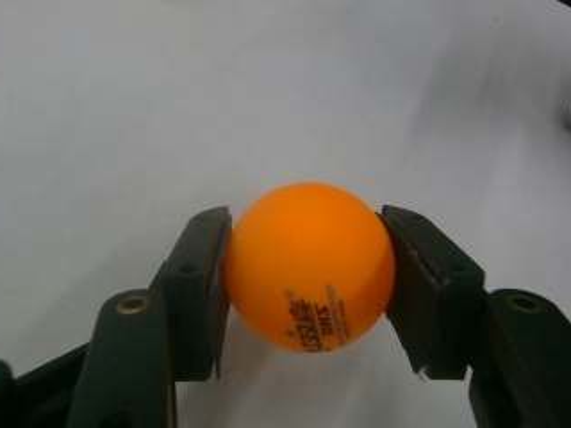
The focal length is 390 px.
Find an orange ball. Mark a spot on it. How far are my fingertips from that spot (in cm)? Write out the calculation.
Where the fingertips would meet: at (300, 239), depth ≈ 11.4 cm
Orange ball: at (311, 252), depth ≈ 6.7 cm
Forward = object depth - fingertip depth = 6.7 - 11.4 = -4.7 cm
Right of the fingertips ≈ -0.2 cm
Down from the fingertips ≈ -0.1 cm
Straight-line distance = √(forward² + right² + down²) = √((-4.7)² + (-0.2)² + (-0.1)²) = 4.7 cm
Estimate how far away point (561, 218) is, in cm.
19.0
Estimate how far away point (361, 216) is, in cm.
7.6
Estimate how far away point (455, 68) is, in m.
0.241
